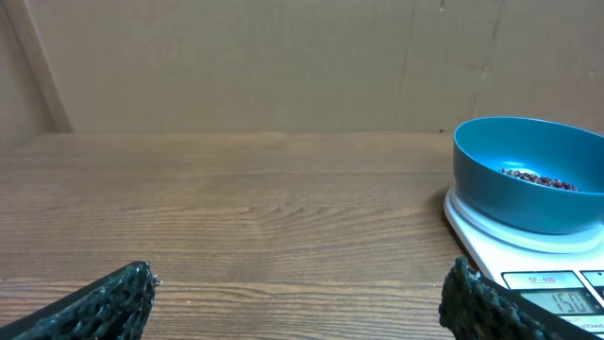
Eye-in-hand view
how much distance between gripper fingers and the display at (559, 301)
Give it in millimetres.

285

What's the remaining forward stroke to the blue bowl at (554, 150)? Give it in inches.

10.8

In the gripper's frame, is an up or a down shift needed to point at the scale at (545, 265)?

down

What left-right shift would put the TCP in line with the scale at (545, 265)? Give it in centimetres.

right by 23.0

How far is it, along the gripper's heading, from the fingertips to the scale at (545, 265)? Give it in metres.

0.148

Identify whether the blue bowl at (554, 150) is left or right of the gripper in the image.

right

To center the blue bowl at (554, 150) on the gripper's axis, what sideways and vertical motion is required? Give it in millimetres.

right by 307, down by 68

